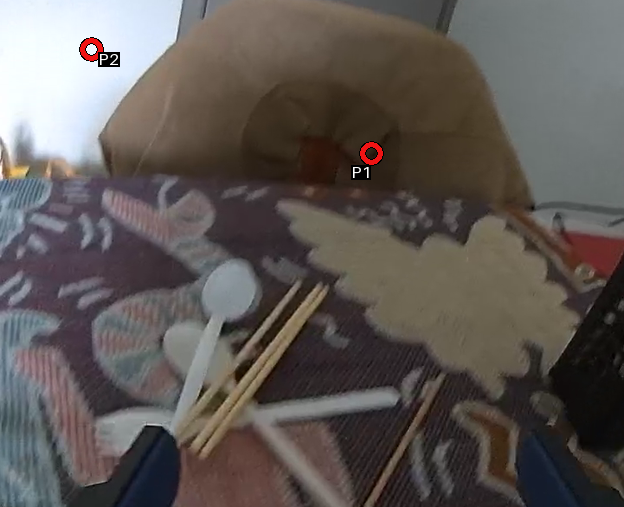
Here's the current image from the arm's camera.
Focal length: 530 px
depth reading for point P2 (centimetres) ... 146.8
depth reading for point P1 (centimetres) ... 72.1
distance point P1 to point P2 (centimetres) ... 118.3
